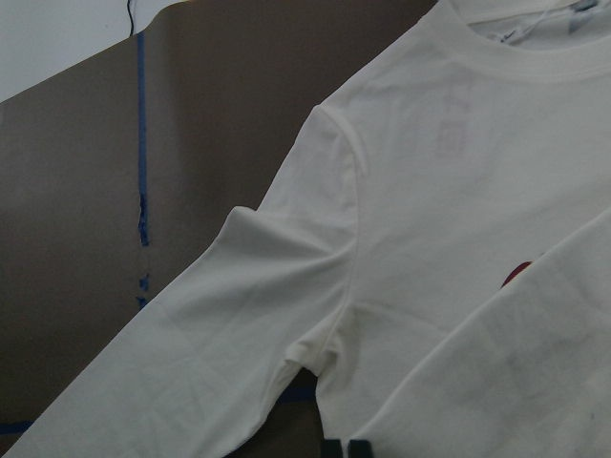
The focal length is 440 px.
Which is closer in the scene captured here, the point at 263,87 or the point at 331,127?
the point at 331,127

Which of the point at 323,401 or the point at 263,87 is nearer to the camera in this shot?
the point at 323,401

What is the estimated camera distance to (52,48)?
0.746 metres

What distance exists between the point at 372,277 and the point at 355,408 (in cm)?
8.8

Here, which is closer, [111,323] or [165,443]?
[165,443]

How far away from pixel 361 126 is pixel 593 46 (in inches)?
6.44

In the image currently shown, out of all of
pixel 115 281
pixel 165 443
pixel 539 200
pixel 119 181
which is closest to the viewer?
pixel 539 200

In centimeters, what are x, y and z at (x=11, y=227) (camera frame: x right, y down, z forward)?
(-33.0, 0.0, 49.2)

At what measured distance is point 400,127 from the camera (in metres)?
0.334

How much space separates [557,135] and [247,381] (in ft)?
0.899

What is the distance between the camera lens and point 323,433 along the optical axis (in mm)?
298

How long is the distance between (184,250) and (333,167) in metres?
0.150

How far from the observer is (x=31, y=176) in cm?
50.3

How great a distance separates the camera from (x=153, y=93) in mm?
455

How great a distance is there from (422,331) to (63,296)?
344 mm

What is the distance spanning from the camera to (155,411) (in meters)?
0.354

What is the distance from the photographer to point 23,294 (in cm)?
45.5

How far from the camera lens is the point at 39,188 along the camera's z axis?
490 millimetres

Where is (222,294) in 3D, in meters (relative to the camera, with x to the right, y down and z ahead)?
(-0.068, 0.054, 0.358)

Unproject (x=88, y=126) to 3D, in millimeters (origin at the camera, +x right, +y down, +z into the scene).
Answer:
(-240, -111, 485)

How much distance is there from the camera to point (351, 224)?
329 millimetres

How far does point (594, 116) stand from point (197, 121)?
0.322 meters

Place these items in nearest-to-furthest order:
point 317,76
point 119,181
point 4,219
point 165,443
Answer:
point 165,443
point 317,76
point 119,181
point 4,219
